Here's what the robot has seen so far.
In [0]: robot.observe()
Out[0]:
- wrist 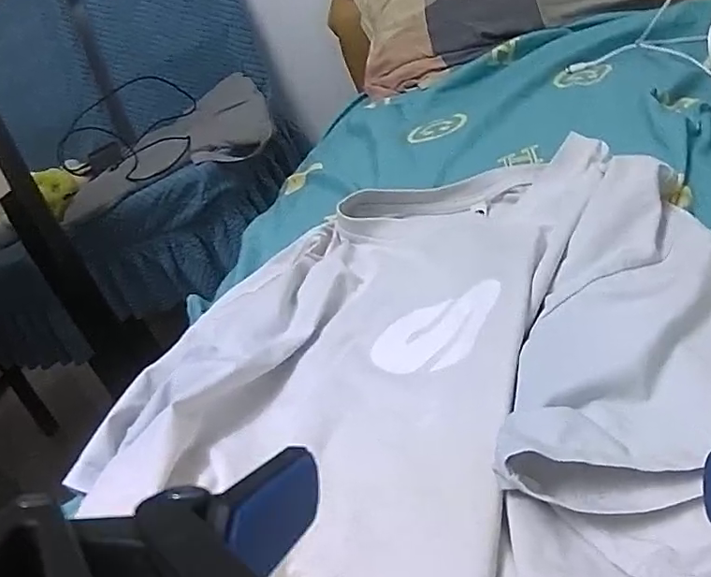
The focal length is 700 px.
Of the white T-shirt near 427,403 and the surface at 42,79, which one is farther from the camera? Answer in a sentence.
As for the surface at 42,79 and the white T-shirt near 427,403, the farther away is the surface at 42,79.

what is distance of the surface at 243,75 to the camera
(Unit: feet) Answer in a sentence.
Looking through the camera, the surface at 243,75 is about 4.6 feet away.

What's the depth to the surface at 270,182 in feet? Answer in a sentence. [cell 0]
Judging by eye, the surface at 270,182 is 4.1 feet from the camera.

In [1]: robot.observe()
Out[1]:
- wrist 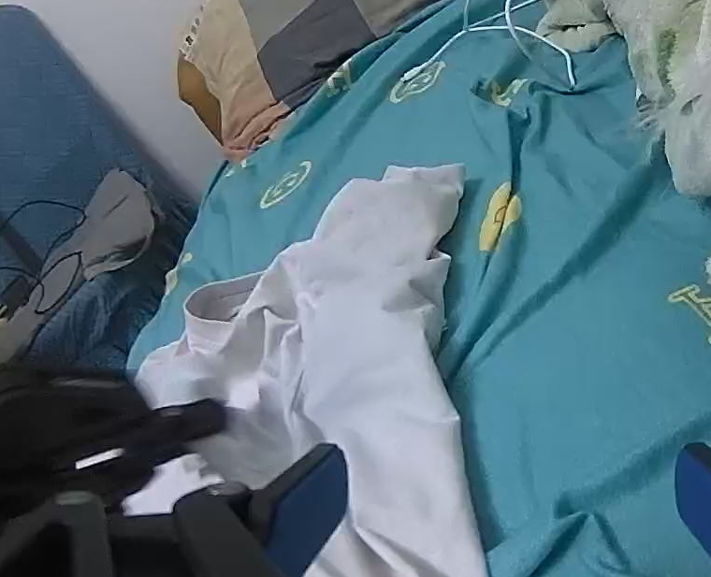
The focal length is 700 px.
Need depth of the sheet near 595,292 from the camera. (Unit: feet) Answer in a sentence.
The image puts the sheet near 595,292 at a depth of 1.2 feet.

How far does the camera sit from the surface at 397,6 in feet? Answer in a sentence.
The surface at 397,6 sits 2.9 feet from the camera.

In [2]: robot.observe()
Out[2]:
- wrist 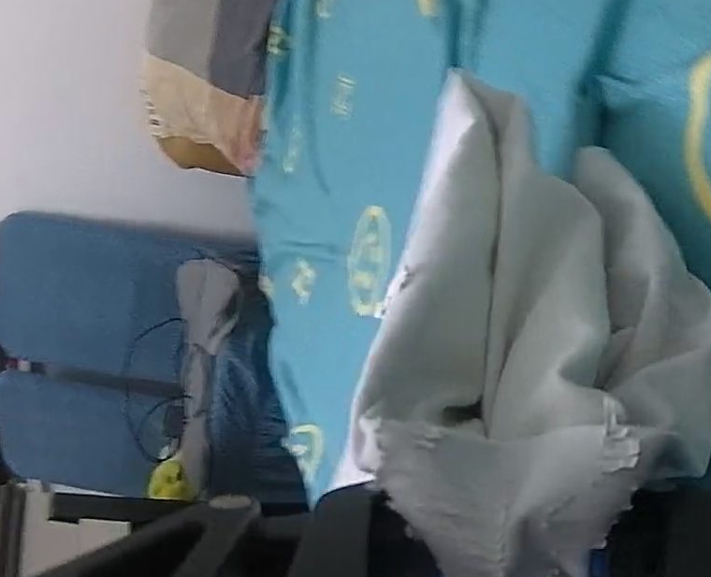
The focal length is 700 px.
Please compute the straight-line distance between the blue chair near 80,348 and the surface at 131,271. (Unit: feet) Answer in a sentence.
The distance of the blue chair near 80,348 from the surface at 131,271 is about 0.8 feet.

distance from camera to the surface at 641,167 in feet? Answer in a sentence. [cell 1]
The image puts the surface at 641,167 at a depth of 1.3 feet.

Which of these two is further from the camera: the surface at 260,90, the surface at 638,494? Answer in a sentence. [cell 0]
Of the two, the surface at 260,90 and the surface at 638,494, the farther is the surface at 260,90.

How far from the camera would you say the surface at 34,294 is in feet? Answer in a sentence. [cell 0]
The image puts the surface at 34,294 at a depth of 4.0 feet.

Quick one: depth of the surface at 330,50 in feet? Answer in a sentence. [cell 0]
The camera is separated from the surface at 330,50 by 4.5 feet.

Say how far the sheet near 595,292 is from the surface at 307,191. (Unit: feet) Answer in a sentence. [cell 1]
The segment joining the sheet near 595,292 and the surface at 307,191 has a length of 1.4 feet.

